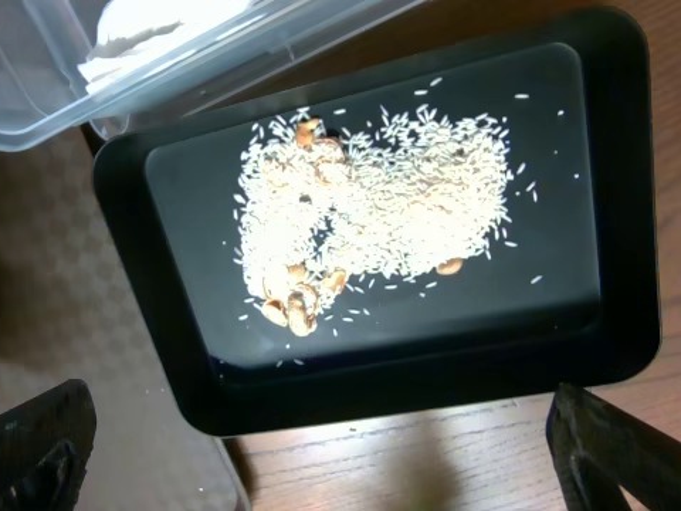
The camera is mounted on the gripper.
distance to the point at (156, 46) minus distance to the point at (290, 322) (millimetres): -64
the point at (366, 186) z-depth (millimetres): 264
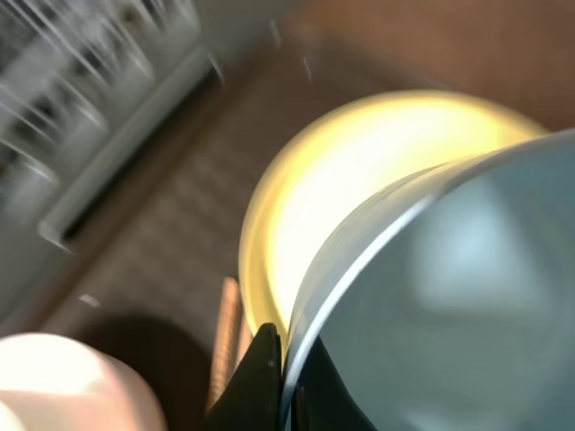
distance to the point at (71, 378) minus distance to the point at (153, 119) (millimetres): -71
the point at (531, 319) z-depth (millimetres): 127
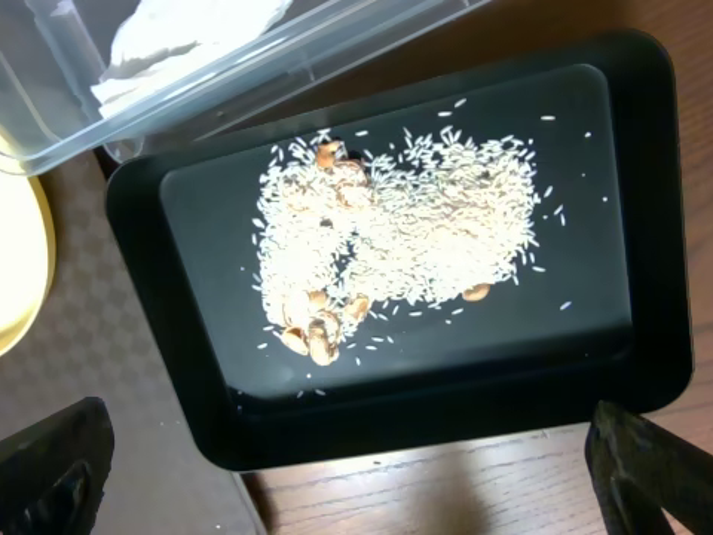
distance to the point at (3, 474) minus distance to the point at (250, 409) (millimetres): -249
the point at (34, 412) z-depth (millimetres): 329
